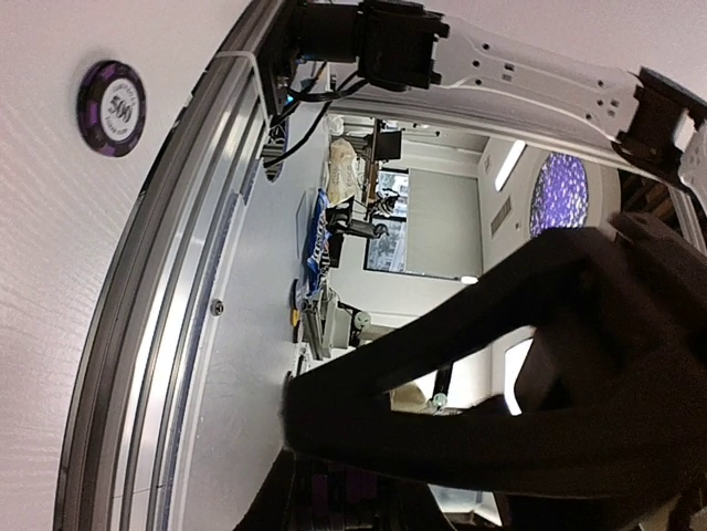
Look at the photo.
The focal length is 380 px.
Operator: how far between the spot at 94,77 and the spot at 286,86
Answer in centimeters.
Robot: Around 22.7 centimeters.
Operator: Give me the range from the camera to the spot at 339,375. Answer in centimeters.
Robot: It's roughly 6.7 centimeters from the lens.
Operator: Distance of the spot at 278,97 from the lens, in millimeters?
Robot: Around 311 millimeters.
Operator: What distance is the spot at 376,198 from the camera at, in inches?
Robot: 136.2 inches.
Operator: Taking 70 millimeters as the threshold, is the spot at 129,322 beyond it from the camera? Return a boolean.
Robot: true
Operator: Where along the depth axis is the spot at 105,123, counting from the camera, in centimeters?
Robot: Roughly 12.0 centimeters.
